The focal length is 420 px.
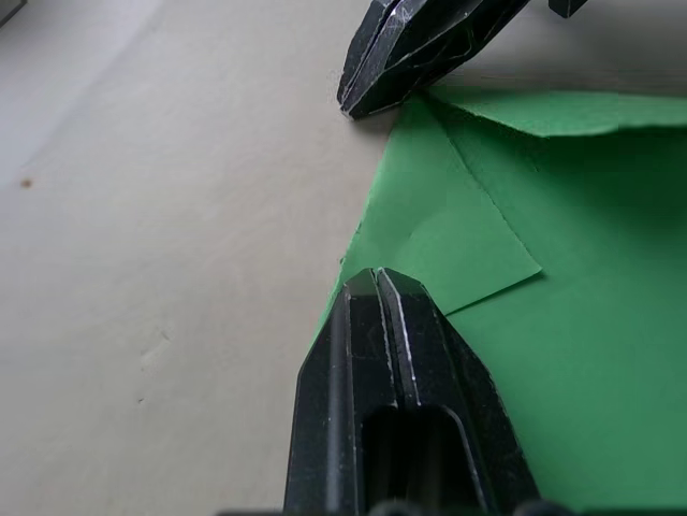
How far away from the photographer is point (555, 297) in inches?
3.81

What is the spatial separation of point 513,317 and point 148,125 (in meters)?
0.123

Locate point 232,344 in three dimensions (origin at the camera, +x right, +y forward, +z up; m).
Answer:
(-0.026, 0.100, -0.021)

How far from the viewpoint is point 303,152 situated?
4.96 inches

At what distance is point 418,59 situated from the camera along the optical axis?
115mm

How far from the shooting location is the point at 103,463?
90 millimetres

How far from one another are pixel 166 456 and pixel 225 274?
0.043m

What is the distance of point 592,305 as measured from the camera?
0.095 meters

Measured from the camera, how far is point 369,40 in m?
0.117

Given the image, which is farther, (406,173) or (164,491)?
(406,173)

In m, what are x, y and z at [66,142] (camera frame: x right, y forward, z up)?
(-0.090, 0.135, 0.037)

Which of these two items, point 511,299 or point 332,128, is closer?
point 511,299

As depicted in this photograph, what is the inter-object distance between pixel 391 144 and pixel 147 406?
3.65 inches

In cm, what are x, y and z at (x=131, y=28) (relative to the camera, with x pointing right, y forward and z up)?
(-8.1, 15.9, 8.7)

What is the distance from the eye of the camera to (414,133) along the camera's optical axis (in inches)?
4.86

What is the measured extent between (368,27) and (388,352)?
94 millimetres

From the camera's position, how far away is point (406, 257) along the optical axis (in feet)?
0.342

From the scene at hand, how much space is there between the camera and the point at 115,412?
3.73 inches

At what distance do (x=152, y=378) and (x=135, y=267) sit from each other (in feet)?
0.102

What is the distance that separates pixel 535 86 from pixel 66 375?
0.488 ft
